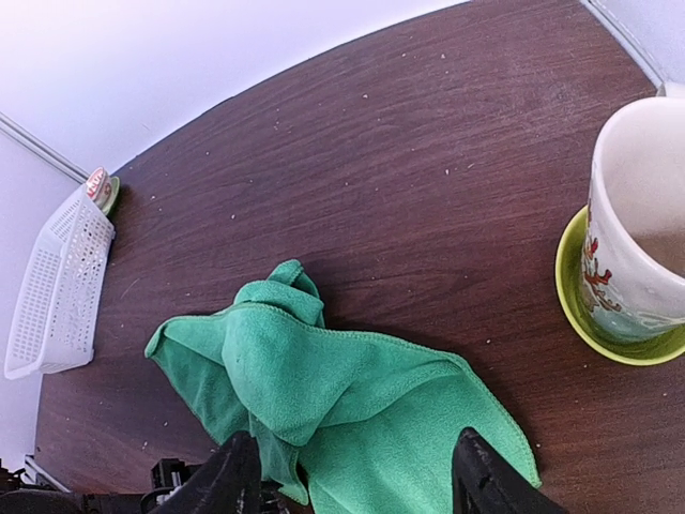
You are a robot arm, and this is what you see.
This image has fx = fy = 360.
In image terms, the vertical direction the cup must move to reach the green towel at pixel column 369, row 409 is down.
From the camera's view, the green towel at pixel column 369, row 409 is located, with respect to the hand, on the right.
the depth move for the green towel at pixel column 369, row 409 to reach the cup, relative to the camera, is closer
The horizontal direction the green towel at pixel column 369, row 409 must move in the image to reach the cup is right.
